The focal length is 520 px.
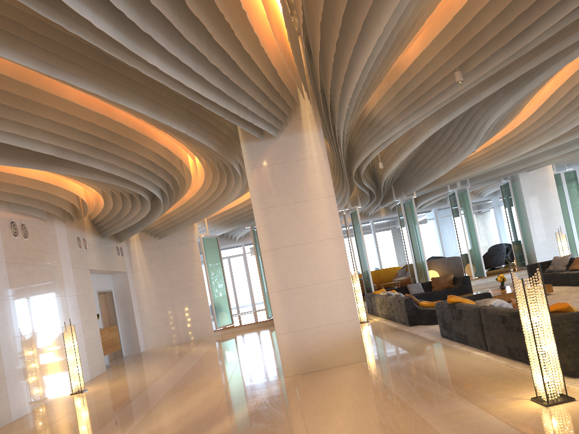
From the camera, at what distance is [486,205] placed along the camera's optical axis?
25625 millimetres

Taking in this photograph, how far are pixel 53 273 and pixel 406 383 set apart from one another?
27.0 ft

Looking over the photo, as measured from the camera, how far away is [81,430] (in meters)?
6.58

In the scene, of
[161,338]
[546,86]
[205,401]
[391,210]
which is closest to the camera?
[205,401]

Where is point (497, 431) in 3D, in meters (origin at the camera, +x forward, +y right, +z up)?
(3.71, 1.54, -1.59)

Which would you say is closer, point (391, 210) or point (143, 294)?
point (143, 294)

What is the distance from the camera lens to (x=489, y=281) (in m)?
17.7

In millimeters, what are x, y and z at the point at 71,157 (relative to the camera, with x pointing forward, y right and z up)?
(7159, -2920, 796)

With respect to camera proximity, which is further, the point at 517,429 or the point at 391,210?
the point at 391,210

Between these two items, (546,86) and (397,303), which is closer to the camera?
(546,86)

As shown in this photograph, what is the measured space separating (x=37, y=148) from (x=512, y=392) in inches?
236

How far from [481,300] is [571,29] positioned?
3531 mm

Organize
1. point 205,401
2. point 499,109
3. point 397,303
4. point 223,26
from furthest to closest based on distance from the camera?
point 397,303 > point 499,109 > point 205,401 > point 223,26

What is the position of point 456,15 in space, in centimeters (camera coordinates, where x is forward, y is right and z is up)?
(607, 193, 232)

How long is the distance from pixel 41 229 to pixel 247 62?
6.98 m

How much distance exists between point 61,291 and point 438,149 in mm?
9226

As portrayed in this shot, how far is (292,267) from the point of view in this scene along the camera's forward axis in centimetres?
767

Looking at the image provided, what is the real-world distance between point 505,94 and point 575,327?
498 cm

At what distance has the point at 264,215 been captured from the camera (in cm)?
775

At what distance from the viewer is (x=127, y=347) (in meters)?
16.4

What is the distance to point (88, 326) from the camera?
40.7 feet

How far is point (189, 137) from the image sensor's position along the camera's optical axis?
7.75m

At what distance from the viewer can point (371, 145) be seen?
32.3 ft
